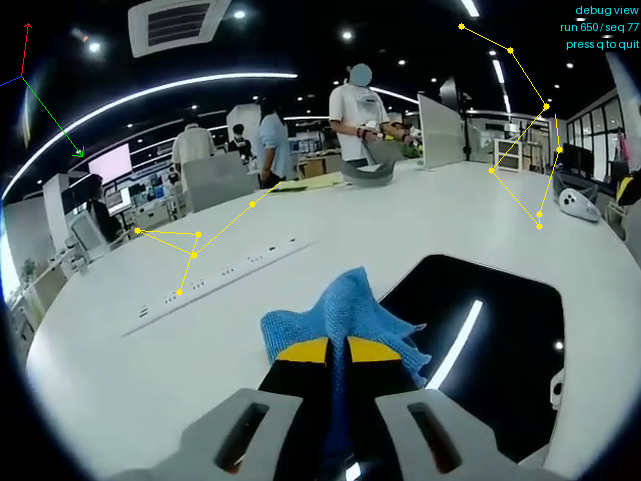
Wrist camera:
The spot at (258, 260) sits 27.2 centimeters from the camera.
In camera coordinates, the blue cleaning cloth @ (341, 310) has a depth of 12.8 centimeters.
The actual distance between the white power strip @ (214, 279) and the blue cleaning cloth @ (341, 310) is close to 18.2 centimeters.
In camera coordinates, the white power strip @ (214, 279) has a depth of 23.9 centimeters.
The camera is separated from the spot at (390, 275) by 19.8 centimeters.
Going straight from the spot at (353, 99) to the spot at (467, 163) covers 90.0 centimeters.
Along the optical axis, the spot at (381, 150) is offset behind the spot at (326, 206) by 88.1 centimeters.
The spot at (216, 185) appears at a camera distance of 130.3 centimeters.
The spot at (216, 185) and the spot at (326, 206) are 113.9 centimeters apart.
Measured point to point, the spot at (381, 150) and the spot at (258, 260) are 134.8 centimeters apart.
